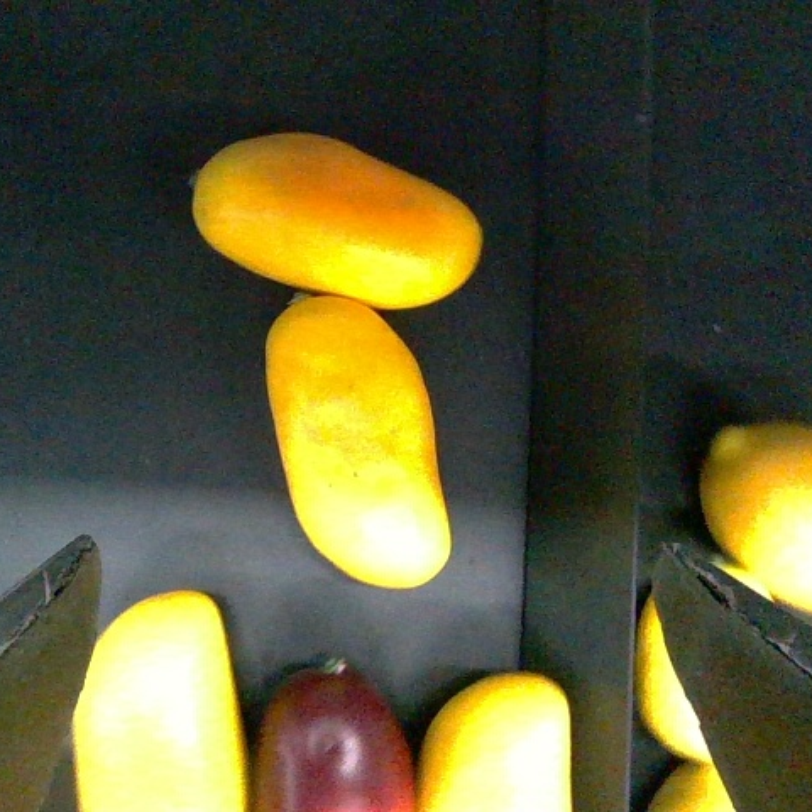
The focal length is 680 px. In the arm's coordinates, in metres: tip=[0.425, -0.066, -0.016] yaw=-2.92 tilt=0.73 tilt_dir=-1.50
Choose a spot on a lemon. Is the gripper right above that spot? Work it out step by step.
Lemon: pixel (787, 516)
Going straight down, the gripper lands at: (272, 551)
Gap right in the image ≈ 0.192 m
Gap up in the image ≈ 0.017 m
Image right, in the arm's axes = (cos(yaw), sin(yaw)) = (cos(-2.92), sin(-2.92)) = (-0.976, -0.220)
Image up, in the arm's axes = (-sin(yaw), cos(yaw)) = (0.220, -0.976)
Move = gap right × image right + gap up × image up = 0.192 × (-0.976, -0.220) + 0.017 × (0.220, -0.976) = (-0.184, -0.059) m
Goal = tip + move = (0.425, -0.066) + (-0.184, -0.059) = (0.241, -0.125) m
Length of the move = √((-0.184)² + (-0.059)²) = 0.193 m
Lined up (within 0.02 m)? 0.193 ≥ 0.02, so no
